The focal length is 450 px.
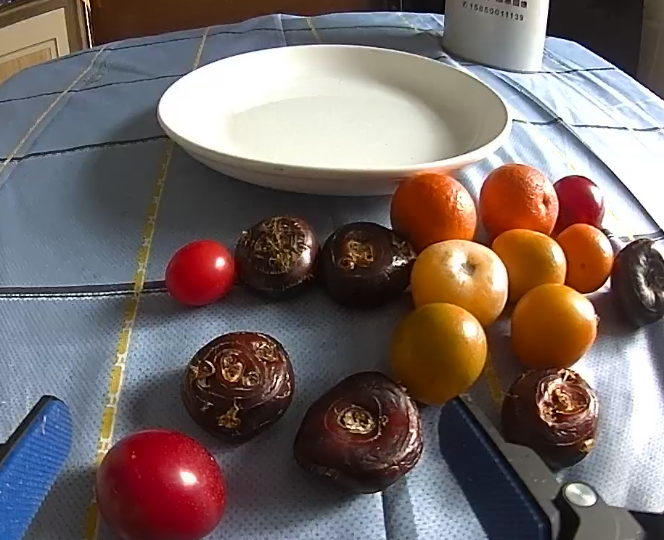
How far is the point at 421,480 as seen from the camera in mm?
142

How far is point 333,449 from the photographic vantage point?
131 millimetres

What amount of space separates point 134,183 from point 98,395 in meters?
0.166

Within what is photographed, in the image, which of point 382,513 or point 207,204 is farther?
point 207,204

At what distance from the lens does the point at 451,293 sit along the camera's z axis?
0.175m

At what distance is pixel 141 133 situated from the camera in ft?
1.083

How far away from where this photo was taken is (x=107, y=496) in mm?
103

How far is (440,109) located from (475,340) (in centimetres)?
25.4

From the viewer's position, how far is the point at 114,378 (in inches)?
6.52

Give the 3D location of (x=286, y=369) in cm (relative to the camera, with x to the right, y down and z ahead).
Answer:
(-1.6, 3.5, 15.7)

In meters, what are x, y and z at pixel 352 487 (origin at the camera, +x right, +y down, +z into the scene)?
(0.008, 0.068, 0.128)

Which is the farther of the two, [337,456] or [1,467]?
[337,456]

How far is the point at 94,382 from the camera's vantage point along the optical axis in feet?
0.535

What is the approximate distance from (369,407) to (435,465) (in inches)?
1.38

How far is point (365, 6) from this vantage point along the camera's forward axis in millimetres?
1134

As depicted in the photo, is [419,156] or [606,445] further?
[419,156]

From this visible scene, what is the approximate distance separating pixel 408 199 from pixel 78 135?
0.298 m
